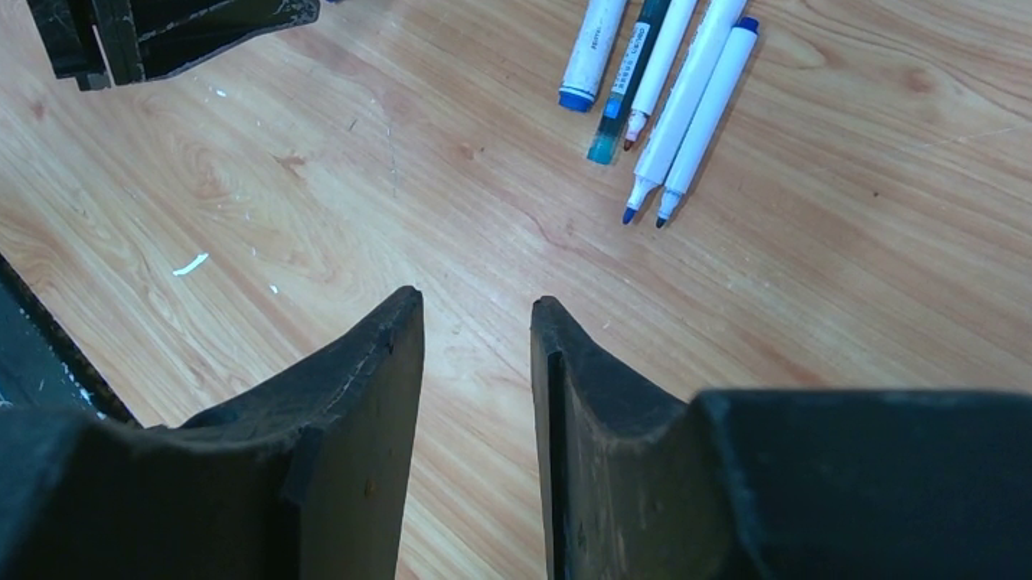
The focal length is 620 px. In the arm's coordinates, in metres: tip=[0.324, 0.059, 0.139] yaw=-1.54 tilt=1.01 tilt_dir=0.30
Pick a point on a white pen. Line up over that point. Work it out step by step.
White pen: at (728, 71)
Where the gripper would land: (606, 292)
Offset right in the picture ~ 0.053 m
Offset up in the picture ~ 0.084 m
Picture right, in the arm's axes = (cos(yaw), sin(yaw)) = (cos(-1.54), sin(-1.54)) = (0.031, -1.000)
Picture up, in the arm's axes = (-sin(yaw), cos(yaw)) = (1.000, 0.031)
Move = offset right * picture right + offset up * picture up = 0.053 * (0.031, -1.000) + 0.084 * (1.000, 0.031) = (0.086, -0.050) m
New position = tip + move = (0.324, 0.059) + (0.086, -0.050) = (0.410, 0.009) m
Distance to move = sqrt(0.086**2 + (-0.050)**2) = 0.099 m
Lined up before moving (within 0.02 m)? 0.099 >= 0.02, so no
